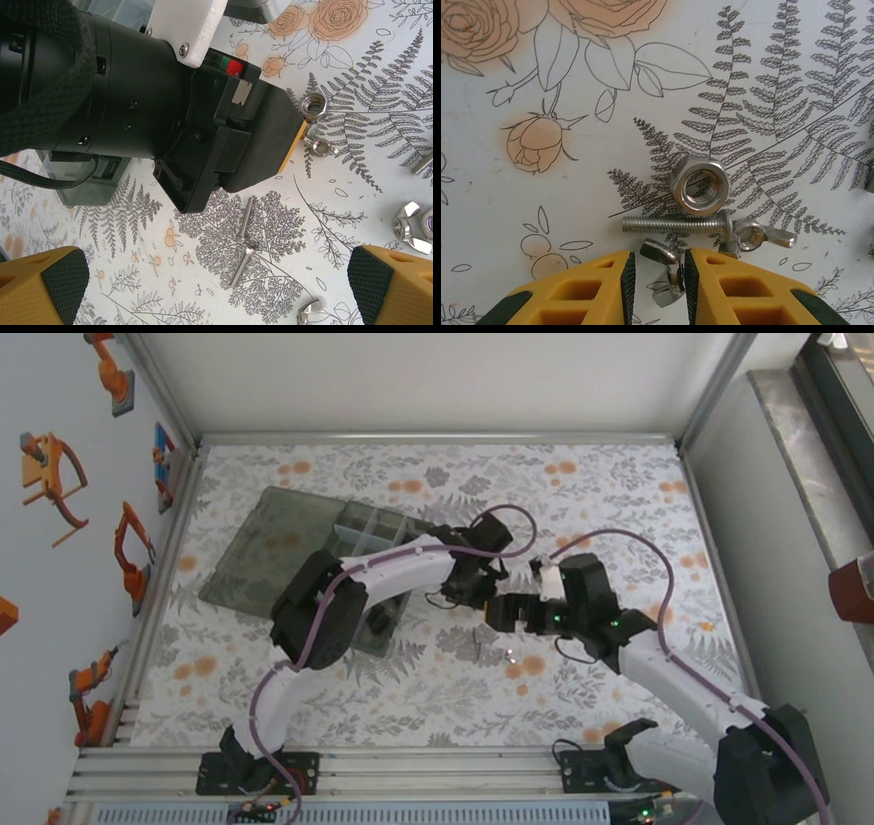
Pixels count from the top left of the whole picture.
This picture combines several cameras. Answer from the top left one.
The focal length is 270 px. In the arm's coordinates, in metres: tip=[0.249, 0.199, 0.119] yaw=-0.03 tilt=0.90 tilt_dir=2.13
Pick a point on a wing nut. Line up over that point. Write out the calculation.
Wing nut: at (304, 313)
Going straight down, the gripper lands at: (310, 245)
Gap right in the image ≈ -0.005 m
Gap up in the image ≈ -0.040 m
Image right, in the arm's axes = (cos(yaw), sin(yaw)) = (cos(-0.03), sin(-0.03)) = (1.000, -0.030)
Image up, in the arm's axes = (-sin(yaw), cos(yaw)) = (0.030, 1.000)
Move = gap right · image right + gap up · image up = -0.005 · (1.000, -0.030) + (-0.040) · (0.030, 1.000) = (-0.006, -0.040) m
Target = tip + move = (0.249, 0.199) + (-0.006, -0.040) = (0.243, 0.159) m
Length of the move = √((-0.006)² + (-0.040)²) = 0.040 m
Lined up to begin with (within 0.02 m)? 0.040 ≥ 0.02, so no
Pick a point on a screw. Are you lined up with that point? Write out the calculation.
Screw: at (423, 163)
Going straight down, the gripper lands at: (310, 245)
Gap right in the image ≈ 0.068 m
Gap up in the image ≈ 0.045 m
Image right, in the arm's axes = (cos(yaw), sin(yaw)) = (cos(-0.03), sin(-0.03)) = (1.000, -0.030)
Image up, in the arm's axes = (-sin(yaw), cos(yaw)) = (0.030, 1.000)
Move = gap right · image right + gap up · image up = 0.068 · (1.000, -0.030) + 0.045 · (0.030, 1.000) = (0.069, 0.043) m
Target = tip + move = (0.249, 0.199) + (0.069, 0.043) = (0.318, 0.242) m
Length of the move = √(0.069² + 0.043²) = 0.081 m
Lined up (within 0.02 m)? 0.081 ≥ 0.02, so no
